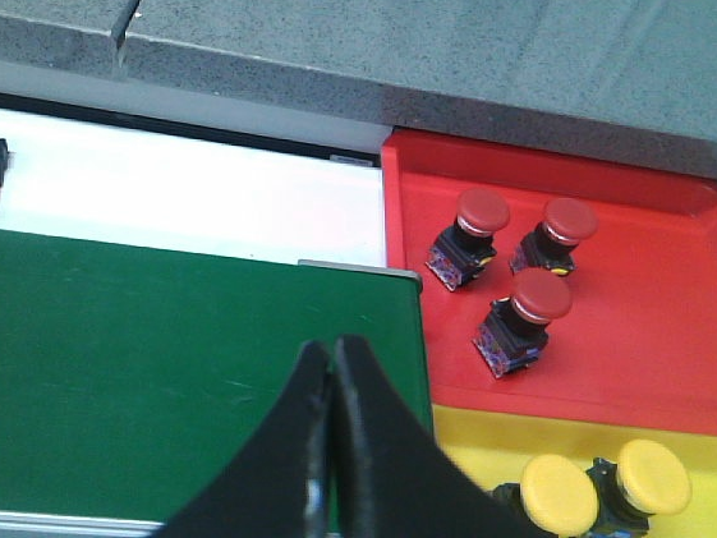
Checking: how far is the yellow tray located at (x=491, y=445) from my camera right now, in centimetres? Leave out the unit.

39

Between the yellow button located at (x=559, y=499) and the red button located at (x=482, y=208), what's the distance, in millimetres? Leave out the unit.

189

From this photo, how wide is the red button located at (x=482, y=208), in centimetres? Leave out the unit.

4

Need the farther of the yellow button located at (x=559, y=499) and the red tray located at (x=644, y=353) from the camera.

red tray

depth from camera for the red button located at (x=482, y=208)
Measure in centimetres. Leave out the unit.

43

